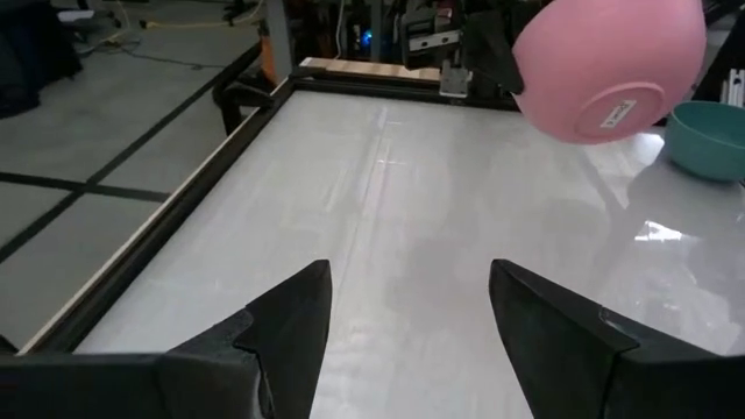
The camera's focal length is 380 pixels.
Distance and direction, both horizontal and vertical, from the gripper's aim to the pink bowl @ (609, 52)? -> Right: 0.155 m and up: 0.072 m
How far forward must the end effector still travel before its fingertips come level with the pink bowl? -> Approximately 0.192 m
